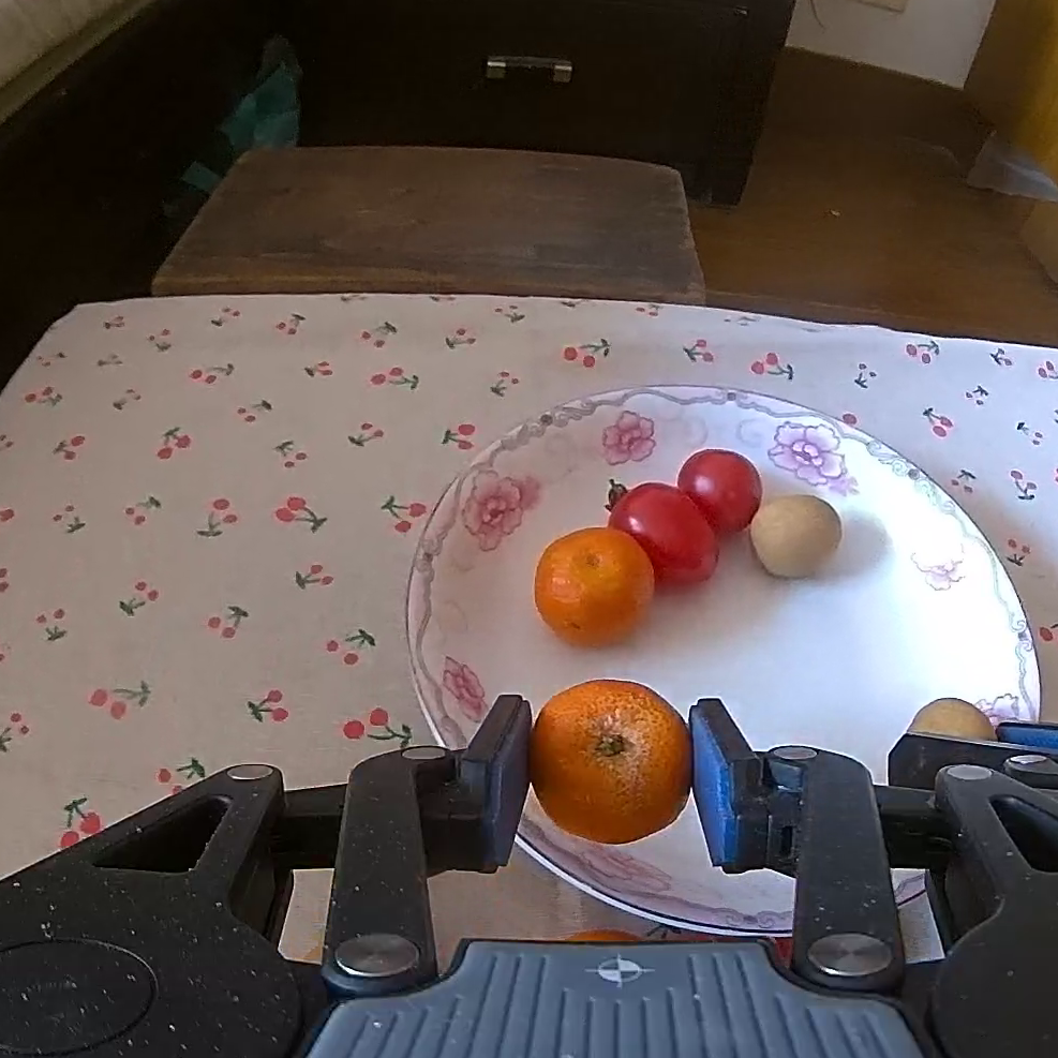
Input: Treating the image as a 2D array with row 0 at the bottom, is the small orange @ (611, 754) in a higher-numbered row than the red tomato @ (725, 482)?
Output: No.
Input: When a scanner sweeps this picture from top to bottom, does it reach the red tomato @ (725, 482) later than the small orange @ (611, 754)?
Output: No.
